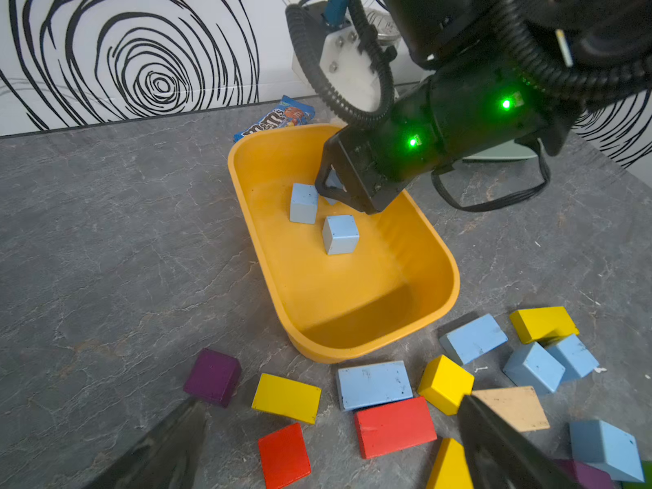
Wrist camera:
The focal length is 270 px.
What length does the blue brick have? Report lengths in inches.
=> 2.4 inches.
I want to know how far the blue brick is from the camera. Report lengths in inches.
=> 9.0 inches.
